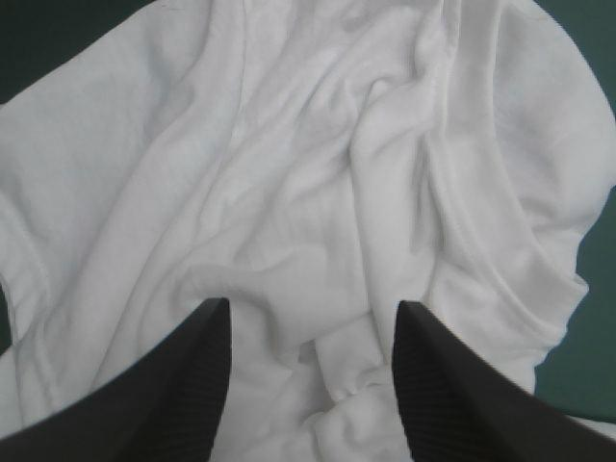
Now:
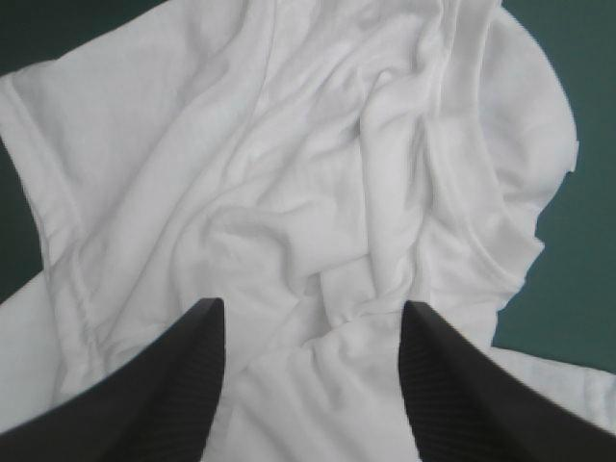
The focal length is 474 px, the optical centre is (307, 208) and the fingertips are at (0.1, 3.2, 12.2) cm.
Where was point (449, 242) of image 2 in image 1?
[470, 289]
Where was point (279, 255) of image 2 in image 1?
[261, 323]
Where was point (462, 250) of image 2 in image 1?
[486, 298]
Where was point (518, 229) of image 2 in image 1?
[554, 268]
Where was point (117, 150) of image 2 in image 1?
[82, 201]
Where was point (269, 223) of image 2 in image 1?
[246, 285]
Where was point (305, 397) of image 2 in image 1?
out of view
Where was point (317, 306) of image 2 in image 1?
[314, 377]
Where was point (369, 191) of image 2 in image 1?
[365, 234]
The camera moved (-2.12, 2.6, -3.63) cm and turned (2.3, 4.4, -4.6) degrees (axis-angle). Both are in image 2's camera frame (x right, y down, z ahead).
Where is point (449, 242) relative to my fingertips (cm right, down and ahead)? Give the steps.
Match in image 1: (470, 289)
Lens distortion: small
With the camera's turn undone = (470, 289) rotated by (-2.3, -4.4, 4.6) degrees = (424, 318)
Shift in y = 318 - 242 = 76 px
Pixels from centre = 318 - 208 = 110 px
Depth = (focal length * move down - pixels from centre * move ahead) / shift = (474 * 2.6 - 110 * (-3.63)) / 76 = (1232.4 - (-399.3)) / 76 = 1631.7 / 76 = 21.5 cm
Right of the camera = (x - centre x) * depth / focal length = (449 - 307) * 21.5 / 474 = 6.4 cm
Down from the camera = (y - centre y) * depth / focal length = (242 - 208) * 21.5 / 474 = 1.5 cm
From the fingertips = (right, down, depth) - fingertips = (6.4, 1.5, 21.5) - (0.1, 3.2, 12.2) = (6.3, -1.7, 9.3) cm
Between the fingers? no
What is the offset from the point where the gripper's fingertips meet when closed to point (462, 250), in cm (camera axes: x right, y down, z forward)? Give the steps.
Match in image 1: (486, 298)
Lens distortion: small
With the camera's turn undone = (486, 298) rotated by (-2.3, -4.4, 4.6) degrees = (439, 328)
Shift in y = 328 - 250 = 78 px
Pixels from centre = 328 - 208 = 120 px
Depth = (focal length * move down - pixels from centre * move ahead) / shift = (474 * 2.6 - 120 * (-3.63)) / 78 = (1232.4 - (-435.6)) / 78 = 1668 / 78 = 21.4 cm
Right of the camera = (x - centre x) * depth / focal length = (462 - 307) * 21.4 / 474 = 7.0 cm
Down from the camera = (y - centre y) * depth / focal length = (250 - 208) * 21.4 / 474 = 1.9 cm
From the fingertips = (right, down, depth) - fingertips = (7.0, 1.9, 21.4) - (0.1, 3.2, 12.2) = (6.9, -1.3, 9.2) cm
Between the fingers? no
